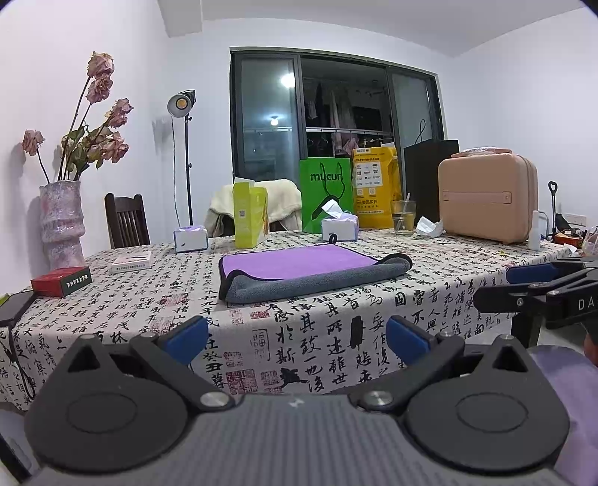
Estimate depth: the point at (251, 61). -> 219.4 cm
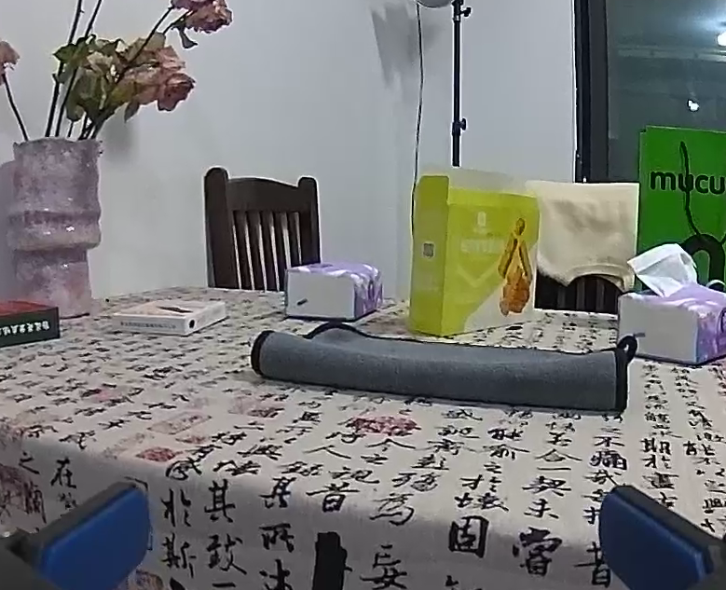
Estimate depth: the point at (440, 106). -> 223.2 cm
